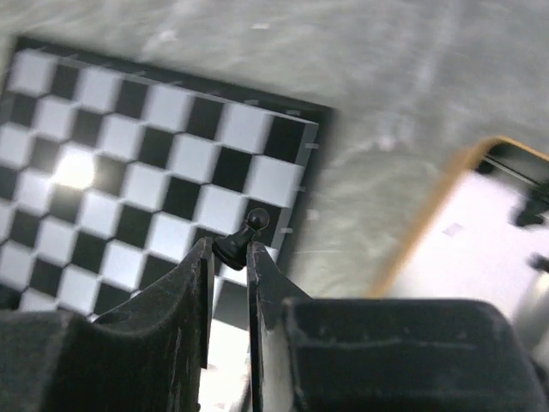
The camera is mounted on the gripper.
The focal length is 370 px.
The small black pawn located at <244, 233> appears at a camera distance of 14.7 centimetres.
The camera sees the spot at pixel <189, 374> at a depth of 7.7 centimetres.
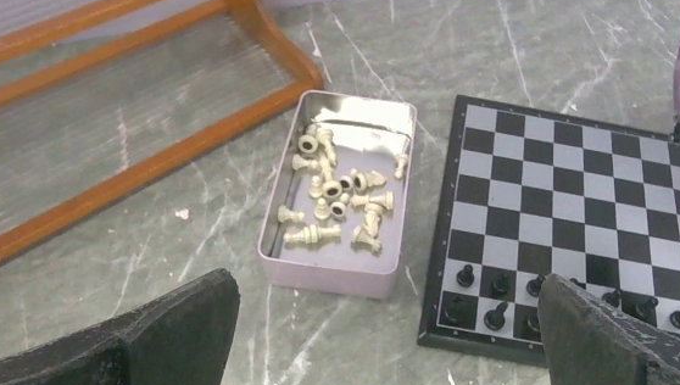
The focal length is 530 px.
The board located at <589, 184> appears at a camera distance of 50.4 centimetres.
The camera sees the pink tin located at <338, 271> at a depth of 42.7 centimetres.
